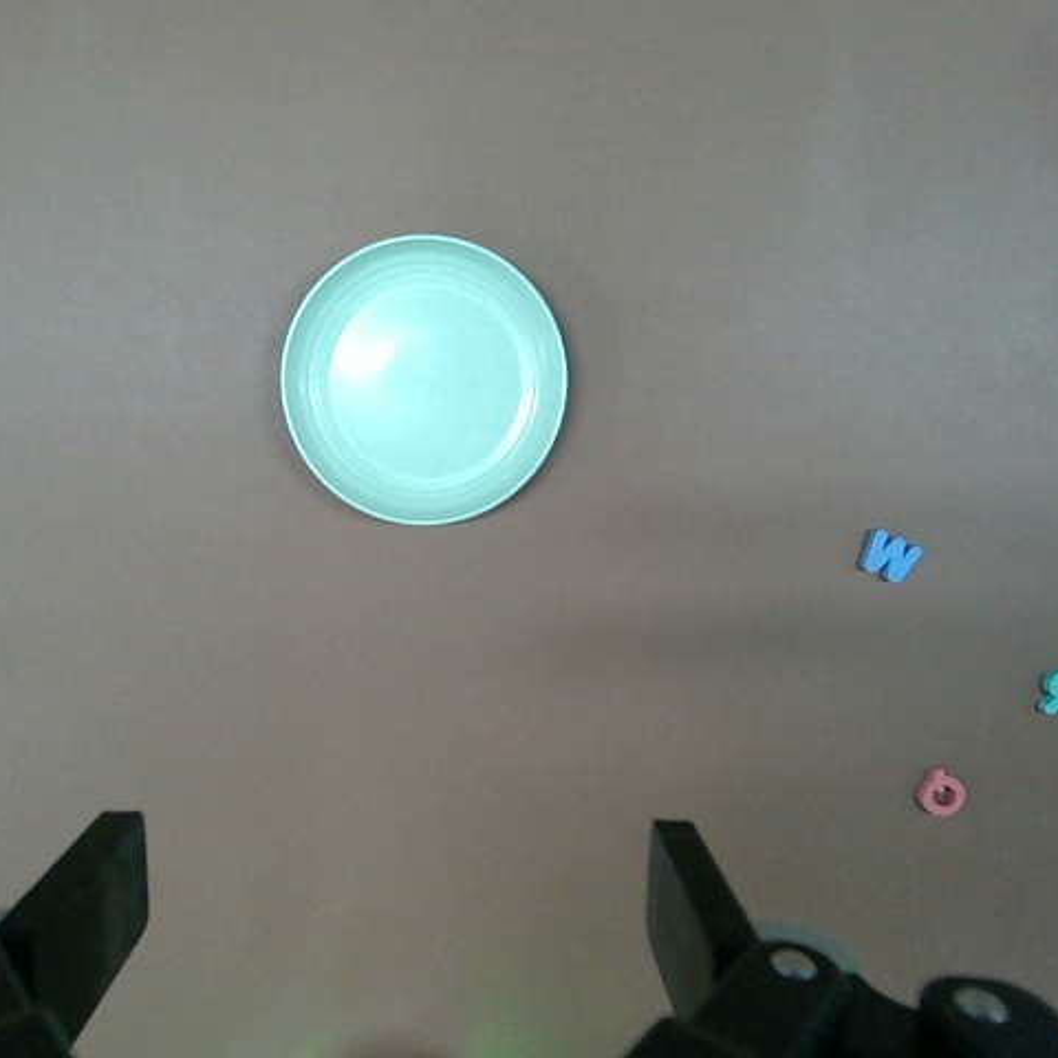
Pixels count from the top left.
**Question:** I'd like to know the width of the mint green plate. Use m. Return JSON.
**Answer:** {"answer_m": 0.199}

**Question:** Looking at this photo, what's the depth of the mint green plate? Use m. Return JSON.
**Answer:** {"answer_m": 0.615}

